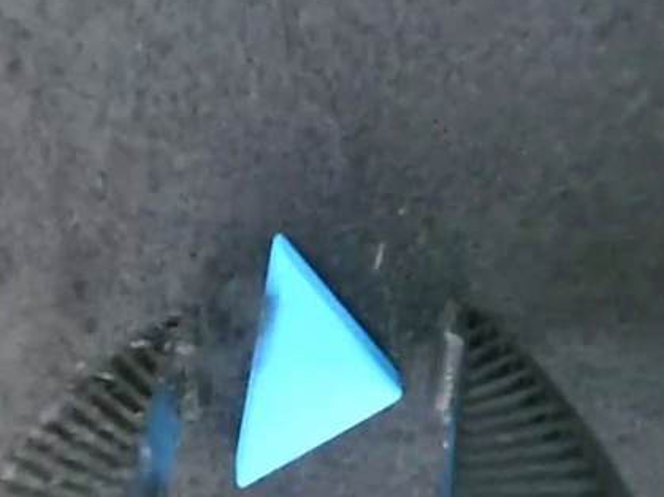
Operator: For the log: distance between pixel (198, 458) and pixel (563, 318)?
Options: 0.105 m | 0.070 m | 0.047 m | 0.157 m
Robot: 0.070 m
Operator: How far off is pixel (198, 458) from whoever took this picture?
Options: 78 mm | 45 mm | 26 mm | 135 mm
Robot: 135 mm
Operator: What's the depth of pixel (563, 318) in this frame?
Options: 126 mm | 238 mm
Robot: 126 mm
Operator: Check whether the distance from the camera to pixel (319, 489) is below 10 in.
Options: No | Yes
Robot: Yes
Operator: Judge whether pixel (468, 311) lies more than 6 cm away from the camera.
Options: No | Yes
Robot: Yes
